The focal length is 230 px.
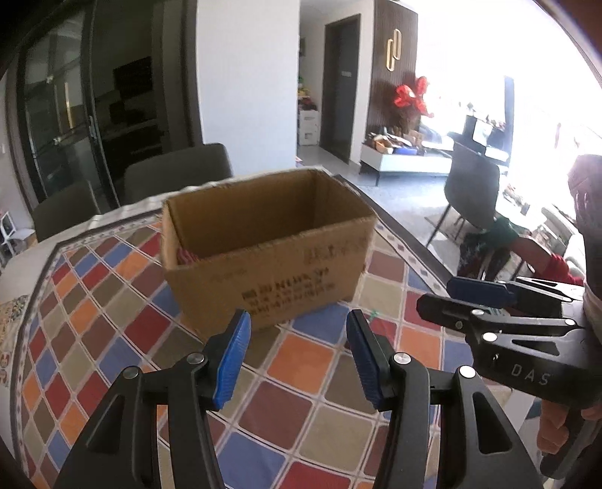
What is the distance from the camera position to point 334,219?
338mm

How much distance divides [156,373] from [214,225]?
0.278 m

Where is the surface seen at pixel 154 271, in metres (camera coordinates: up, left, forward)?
(-0.028, 0.270, 0.375)

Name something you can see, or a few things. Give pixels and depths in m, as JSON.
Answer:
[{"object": "red-pink packet", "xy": [187, 256], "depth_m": 0.254}, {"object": "open cardboard box", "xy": [269, 256], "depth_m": 0.214}]

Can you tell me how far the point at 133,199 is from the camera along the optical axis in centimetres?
58.6

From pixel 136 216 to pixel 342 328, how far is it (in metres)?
0.594

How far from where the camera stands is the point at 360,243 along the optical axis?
0.261 m

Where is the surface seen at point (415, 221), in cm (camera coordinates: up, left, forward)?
(30.8, -104.1, 185.9)

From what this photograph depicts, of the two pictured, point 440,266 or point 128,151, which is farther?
point 128,151

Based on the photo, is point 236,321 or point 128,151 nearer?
point 236,321

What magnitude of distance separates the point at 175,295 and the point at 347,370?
217 mm

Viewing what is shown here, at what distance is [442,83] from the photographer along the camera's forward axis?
6.315 feet

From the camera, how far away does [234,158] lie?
4.361ft

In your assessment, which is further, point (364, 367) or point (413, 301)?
point (413, 301)

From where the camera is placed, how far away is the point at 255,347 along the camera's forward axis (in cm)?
28.1

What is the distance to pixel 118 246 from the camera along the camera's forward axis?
1.399 ft

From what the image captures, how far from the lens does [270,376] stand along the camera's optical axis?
25.3 cm

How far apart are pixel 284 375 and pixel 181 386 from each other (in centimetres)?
22.0
